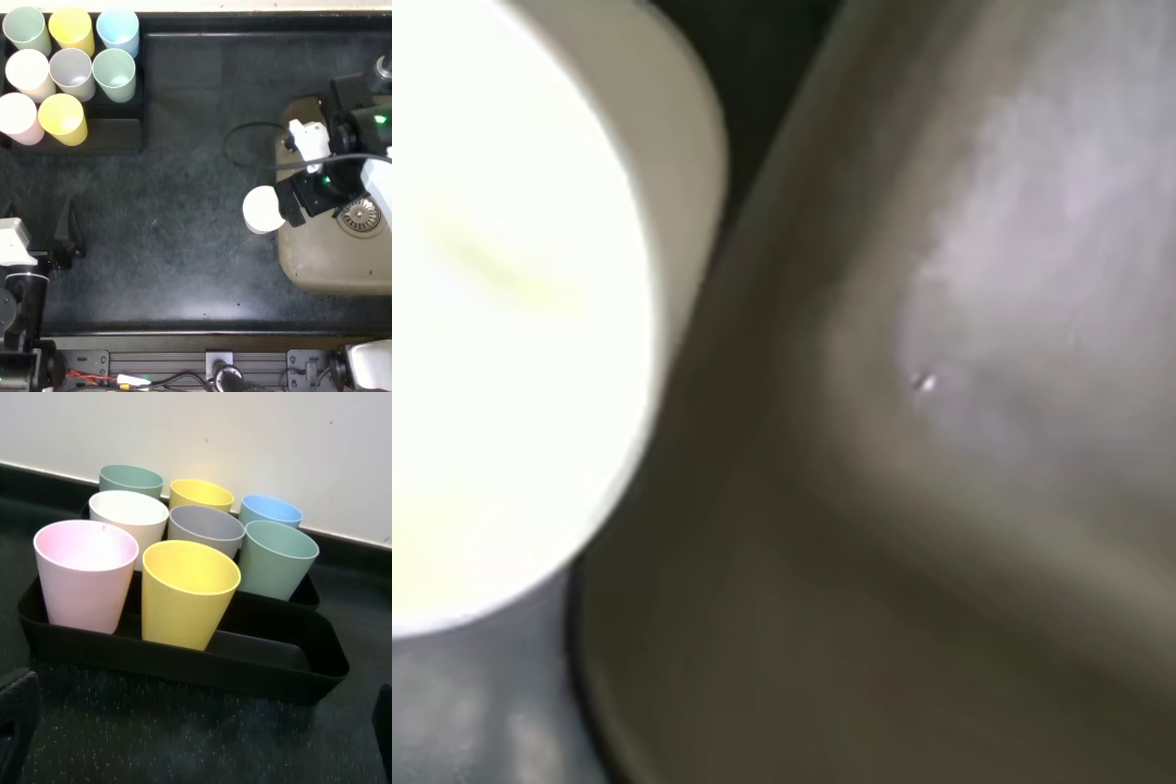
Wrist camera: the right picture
Question: Please tell me the depth of the spot at pixel (729, 608) as seen from the camera.
Options: 99.4 cm | 23.0 cm | 47.8 cm
Answer: 23.0 cm

Question: In this image, is the spot at pixel (1011, 24) over 9 cm away from the camera?
Options: Yes | No
Answer: Yes

Question: How far does the camera sit from the spot at pixel (1166, 79)?
Options: 187.3 cm | 19.4 cm | 87.9 cm | 41.3 cm
Answer: 19.4 cm

